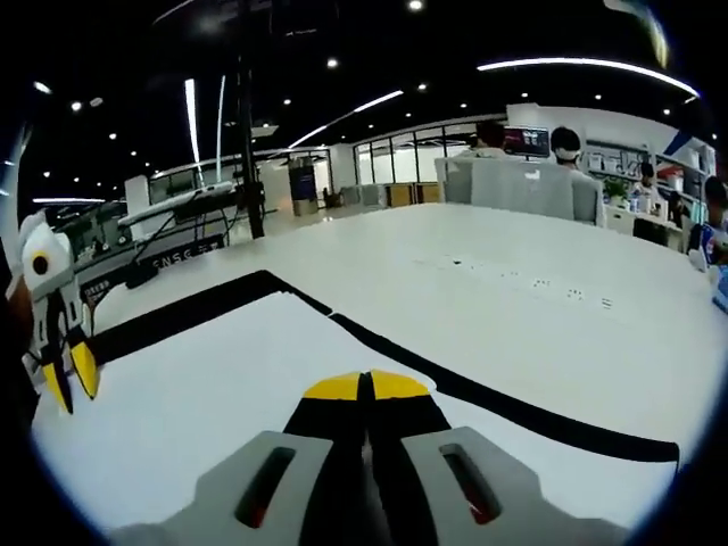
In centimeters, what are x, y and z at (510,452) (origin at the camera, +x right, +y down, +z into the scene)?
(6.4, 8.1, 6.8)

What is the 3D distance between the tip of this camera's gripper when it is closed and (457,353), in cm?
5.2

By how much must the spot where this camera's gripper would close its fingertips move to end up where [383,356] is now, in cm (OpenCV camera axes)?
(0.1, 0.1, 2.2)

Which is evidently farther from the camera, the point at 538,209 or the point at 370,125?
the point at 370,125

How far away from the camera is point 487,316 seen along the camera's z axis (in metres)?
0.176

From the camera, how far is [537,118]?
297.5 centimetres

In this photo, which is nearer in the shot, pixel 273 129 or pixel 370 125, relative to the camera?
pixel 273 129

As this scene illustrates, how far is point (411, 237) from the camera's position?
443 millimetres

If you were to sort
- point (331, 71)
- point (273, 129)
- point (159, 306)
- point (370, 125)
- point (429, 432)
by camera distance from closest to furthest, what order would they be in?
point (429, 432) < point (159, 306) < point (331, 71) < point (273, 129) < point (370, 125)

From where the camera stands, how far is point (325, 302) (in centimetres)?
23.1

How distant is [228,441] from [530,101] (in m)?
5.556

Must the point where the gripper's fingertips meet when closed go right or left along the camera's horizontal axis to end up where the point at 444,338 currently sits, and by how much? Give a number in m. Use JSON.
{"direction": "right", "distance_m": 0.045}

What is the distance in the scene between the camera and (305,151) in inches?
195.13

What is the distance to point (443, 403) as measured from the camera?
10.7 centimetres

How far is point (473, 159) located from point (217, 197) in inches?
36.93

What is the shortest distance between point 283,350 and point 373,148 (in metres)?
5.850

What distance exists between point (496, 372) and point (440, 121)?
6124 millimetres

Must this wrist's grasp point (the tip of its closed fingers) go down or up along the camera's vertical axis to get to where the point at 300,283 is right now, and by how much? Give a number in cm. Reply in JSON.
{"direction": "up", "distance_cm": 3.9}

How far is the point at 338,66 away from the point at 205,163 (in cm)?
409.0

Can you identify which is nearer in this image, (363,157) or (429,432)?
(429,432)

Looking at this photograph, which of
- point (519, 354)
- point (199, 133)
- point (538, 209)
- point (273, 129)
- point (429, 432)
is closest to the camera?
point (429, 432)

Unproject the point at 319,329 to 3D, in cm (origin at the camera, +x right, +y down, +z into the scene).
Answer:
(-3.7, 4.8, 18.7)

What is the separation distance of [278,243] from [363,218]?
11.41 inches

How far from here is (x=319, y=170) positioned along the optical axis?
511.4 cm

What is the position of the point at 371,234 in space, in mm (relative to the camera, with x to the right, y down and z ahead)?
(12, -72, 491)

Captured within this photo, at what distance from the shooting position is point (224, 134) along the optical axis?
12.808 ft

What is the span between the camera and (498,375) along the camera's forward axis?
0.117 metres
